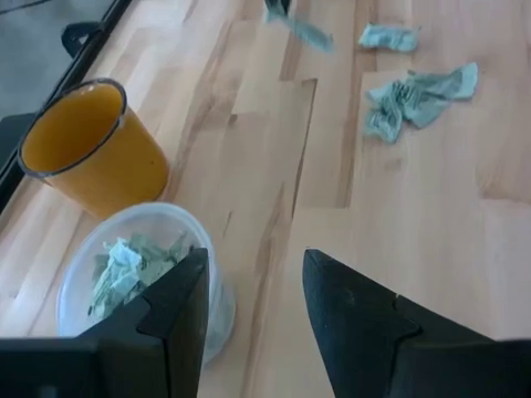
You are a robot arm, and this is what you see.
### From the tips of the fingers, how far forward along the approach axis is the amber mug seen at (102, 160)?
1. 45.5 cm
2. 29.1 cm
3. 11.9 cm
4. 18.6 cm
4.

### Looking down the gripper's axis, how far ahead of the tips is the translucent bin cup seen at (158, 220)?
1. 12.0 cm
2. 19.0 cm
1.

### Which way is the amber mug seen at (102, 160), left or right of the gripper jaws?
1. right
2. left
2.

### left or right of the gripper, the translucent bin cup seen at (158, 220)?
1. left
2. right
1.

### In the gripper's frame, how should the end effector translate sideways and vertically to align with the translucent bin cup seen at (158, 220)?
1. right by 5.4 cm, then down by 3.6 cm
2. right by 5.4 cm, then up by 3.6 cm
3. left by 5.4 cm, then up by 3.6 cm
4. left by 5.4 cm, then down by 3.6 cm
4.

